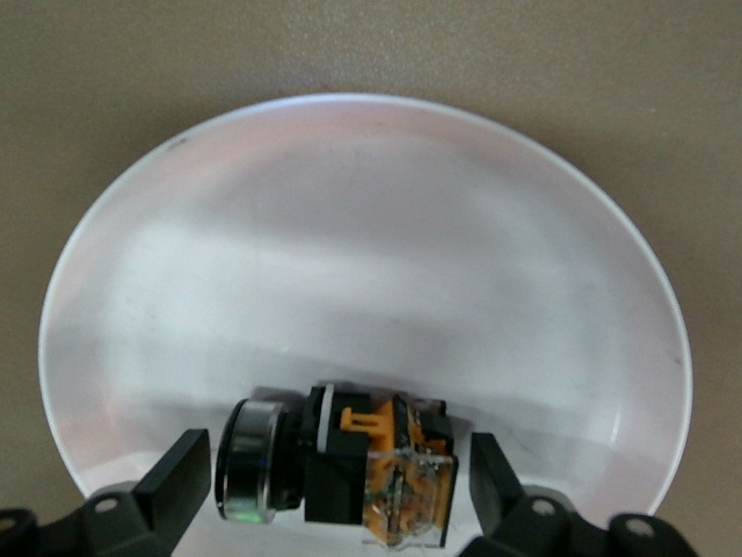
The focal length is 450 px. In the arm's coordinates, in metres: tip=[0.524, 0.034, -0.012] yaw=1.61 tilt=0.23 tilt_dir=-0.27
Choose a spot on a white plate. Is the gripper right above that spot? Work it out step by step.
White plate: at (369, 240)
Where the gripper would land: (344, 443)
Offset right in the picture ≈ 0.011 m
Offset up in the picture ≈ 0.079 m
Picture right, in the arm's axes = (cos(yaw), sin(yaw)) = (cos(1.61), sin(1.61)) = (-0.039, 0.999)
Picture up, in the arm's axes = (-sin(yaw), cos(yaw)) = (-0.999, -0.039)
Move = offset right × picture right + offset up × picture up = 0.011 × (-0.039, 0.999) + 0.079 × (-0.999, -0.039) = (-0.079, 0.008) m
Target = tip + move = (0.524, 0.034) + (-0.079, 0.008) = (0.445, 0.042) m
Distance to move = √((-0.079)² + 0.008²) = 0.079 m
Lined up (within 0.02 m)? 0.079 ≥ 0.02, so no
